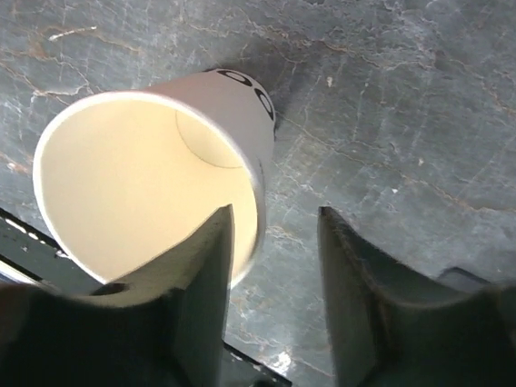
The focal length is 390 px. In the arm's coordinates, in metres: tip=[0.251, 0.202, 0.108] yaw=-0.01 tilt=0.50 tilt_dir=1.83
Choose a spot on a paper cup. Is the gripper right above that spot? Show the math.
Paper cup: at (154, 154)
Where the gripper would land: (301, 134)
Gap right in the picture ≈ -0.076 m
Gap up in the picture ≈ -0.002 m
Picture right, in the arm's axes = (cos(yaw), sin(yaw)) = (cos(-0.01), sin(-0.01)) = (1.000, -0.010)
Picture up, in the arm's axes = (-sin(yaw), cos(yaw)) = (0.010, 1.000)
Move = gap right × picture right + gap up × picture up = -0.076 × (1.000, -0.010) + (-0.002) × (0.010, 1.000) = (-0.076, -0.001) m
Goal = tip + move = (0.251, 0.202) + (-0.076, -0.001) = (0.175, 0.201) m
Length of the move = √((-0.076)² + (-0.001)²) = 0.076 m
Lined up (within 0.02 m)? 0.076 ≥ 0.02, so no
